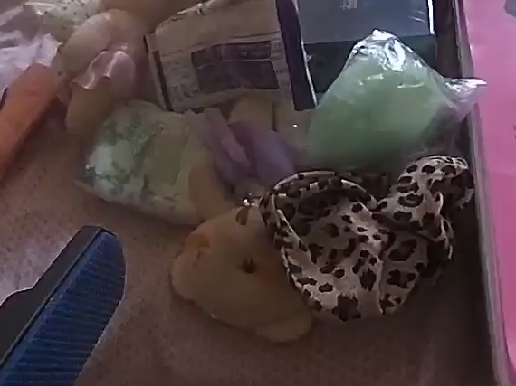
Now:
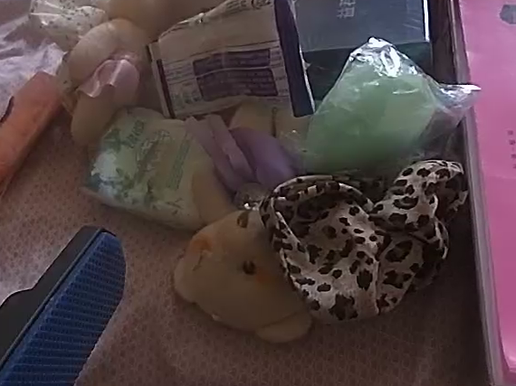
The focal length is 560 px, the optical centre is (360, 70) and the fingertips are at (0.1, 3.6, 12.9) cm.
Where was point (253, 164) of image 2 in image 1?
[253, 159]
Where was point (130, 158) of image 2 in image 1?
[127, 152]
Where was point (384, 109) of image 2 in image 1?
[388, 103]
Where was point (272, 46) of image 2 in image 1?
[273, 38]
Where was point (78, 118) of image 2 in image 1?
[73, 111]
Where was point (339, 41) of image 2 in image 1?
[341, 33]
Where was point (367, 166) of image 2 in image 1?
[370, 162]
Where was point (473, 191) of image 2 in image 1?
[478, 188]
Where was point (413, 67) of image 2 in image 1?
[417, 60]
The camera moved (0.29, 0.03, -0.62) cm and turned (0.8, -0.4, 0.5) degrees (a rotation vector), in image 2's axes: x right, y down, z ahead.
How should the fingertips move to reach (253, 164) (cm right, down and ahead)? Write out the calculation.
Match in image 1: (253, 159)
Lens distortion: small
Without the rotation = (253, 159) rotated by (-0.8, 0.4, -0.5) degrees = (258, 168)
Shift in x = 258 - 253 = 5 px, too small to triangulate
Depth by eye ≈ 22.6 cm
Right of the camera = (x - centre x) × depth / focal length = (253 - 360) × 22.6 / 560 = -4.3 cm
Down from the camera = (y - centre y) × depth / focal length = (164 - 70) × 22.6 / 560 = 3.8 cm
From the fingertips = (right, down, depth) - fingertips = (-4.3, 3.8, 22.6) - (0.1, 3.6, 12.9) = (-4.4, 0.2, 9.7) cm
Between the fingers? no
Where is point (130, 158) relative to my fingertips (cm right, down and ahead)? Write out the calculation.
Match in image 1: (127, 152)
Lens distortion: too large to triangulate
Depth by eye ≈ 26.8 cm
Right of the camera ≈ -11.8 cm
Down from the camera ≈ 4.6 cm
From the fingertips = (right, down, depth) - fingertips = (-11.8, 4.6, 26.8) - (0.1, 3.6, 12.9) = (-11.9, 1.0, 13.9) cm
Between the fingers? no
